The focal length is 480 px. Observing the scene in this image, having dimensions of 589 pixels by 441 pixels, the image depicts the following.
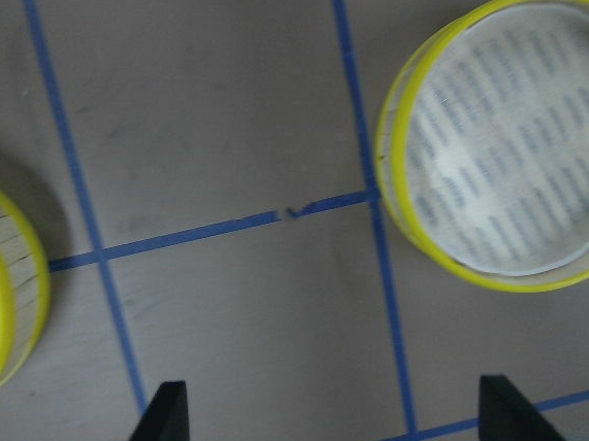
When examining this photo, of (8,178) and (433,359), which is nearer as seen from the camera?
(8,178)

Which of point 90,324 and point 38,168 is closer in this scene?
point 38,168

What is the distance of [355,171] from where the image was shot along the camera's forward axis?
16.11 inches

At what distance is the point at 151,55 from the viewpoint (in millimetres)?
380

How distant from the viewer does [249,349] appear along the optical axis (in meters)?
0.43

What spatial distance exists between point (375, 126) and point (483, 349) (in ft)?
0.76

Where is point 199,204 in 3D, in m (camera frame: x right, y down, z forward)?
(-0.081, -0.014, 0.406)

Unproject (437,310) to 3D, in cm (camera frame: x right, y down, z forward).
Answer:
(13.2, 8.3, 43.8)

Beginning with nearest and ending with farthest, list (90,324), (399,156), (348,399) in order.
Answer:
(399,156) → (90,324) → (348,399)

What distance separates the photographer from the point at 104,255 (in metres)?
0.41

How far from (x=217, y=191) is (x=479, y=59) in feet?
0.79

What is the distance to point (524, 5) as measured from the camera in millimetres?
350

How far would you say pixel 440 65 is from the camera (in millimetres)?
374

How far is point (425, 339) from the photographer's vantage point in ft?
1.45

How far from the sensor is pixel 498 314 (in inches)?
17.42

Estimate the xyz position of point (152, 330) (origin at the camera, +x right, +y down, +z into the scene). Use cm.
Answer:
(-12.6, 9.8, 42.6)

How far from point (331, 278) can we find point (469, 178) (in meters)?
0.15

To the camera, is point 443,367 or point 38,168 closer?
point 38,168

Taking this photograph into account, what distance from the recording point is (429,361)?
0.45 metres

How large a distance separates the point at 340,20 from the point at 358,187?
13.8cm

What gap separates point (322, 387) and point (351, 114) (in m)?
0.25

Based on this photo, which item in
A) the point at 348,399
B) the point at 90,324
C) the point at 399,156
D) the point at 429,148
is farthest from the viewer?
the point at 348,399

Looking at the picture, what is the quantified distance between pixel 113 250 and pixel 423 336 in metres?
0.29
